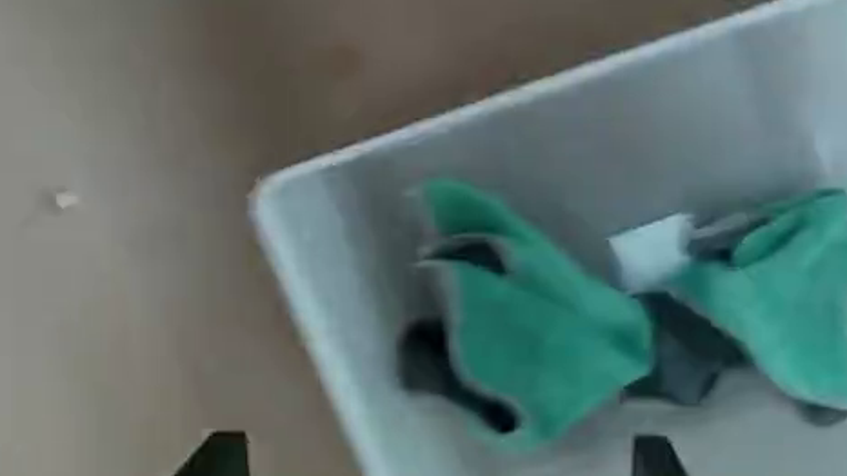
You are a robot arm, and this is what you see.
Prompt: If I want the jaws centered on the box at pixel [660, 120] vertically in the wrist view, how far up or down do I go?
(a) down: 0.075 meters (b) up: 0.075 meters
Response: b

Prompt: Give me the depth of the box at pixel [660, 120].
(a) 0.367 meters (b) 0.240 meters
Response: a

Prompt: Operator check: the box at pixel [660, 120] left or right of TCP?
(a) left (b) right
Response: b

